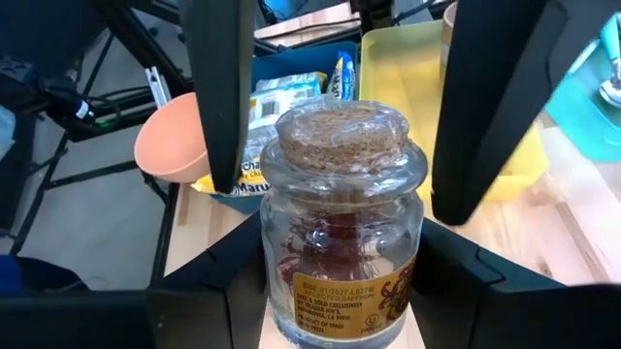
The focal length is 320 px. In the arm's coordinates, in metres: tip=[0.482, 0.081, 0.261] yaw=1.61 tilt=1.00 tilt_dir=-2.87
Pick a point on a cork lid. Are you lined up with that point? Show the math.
Cork lid: pixel (342, 141)
Where the gripper would land if it went straight down: (339, 225)
Offset right in the image ≈ 0.014 m
Offset up in the image ≈ -0.008 m, after correcting for the viewing angle (in raw pixels, the point is above the landing spot)
Image right, in the arm's axes = (cos(yaw), sin(yaw)) = (cos(1.61), sin(1.61)) = (-0.039, 0.999)
Image up, in the arm's axes = (-sin(yaw), cos(yaw)) = (-0.999, -0.039)
Move = offset right × image right + offset up × image up = 0.014 × (-0.039, 0.999) + (-0.008) × (-0.999, -0.039) = (0.007, 0.014) m
Target = tip + move = (0.482, 0.081) + (0.007, 0.014) = (0.489, 0.095) m
Length of the move = √(0.007² + 0.014²) = 0.016 m
Lined up (within 0.02 m)? 0.016 < 0.02, so yes
